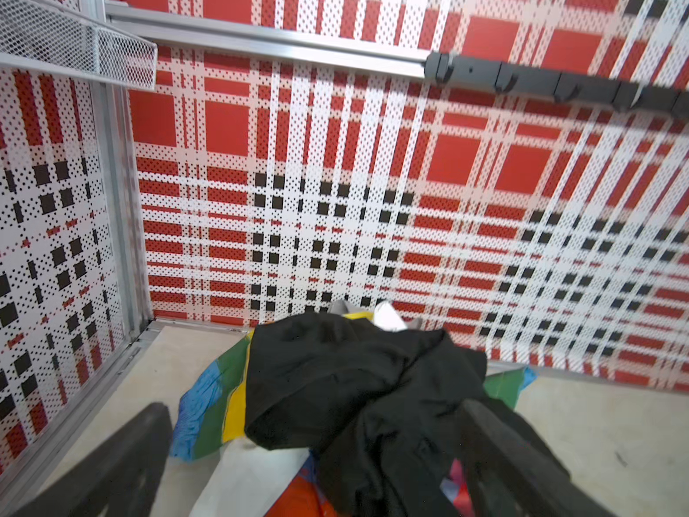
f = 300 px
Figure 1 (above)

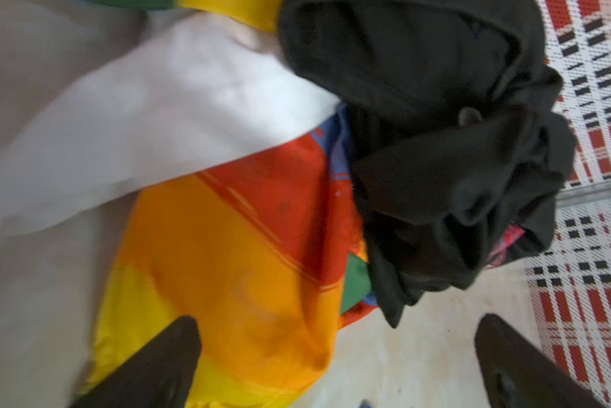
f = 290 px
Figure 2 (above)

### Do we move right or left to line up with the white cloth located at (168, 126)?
Left

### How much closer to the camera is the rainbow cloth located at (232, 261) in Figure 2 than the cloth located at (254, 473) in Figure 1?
12.3 cm

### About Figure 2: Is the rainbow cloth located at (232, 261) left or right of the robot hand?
Left

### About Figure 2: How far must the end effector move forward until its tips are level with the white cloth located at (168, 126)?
About 7.2 cm

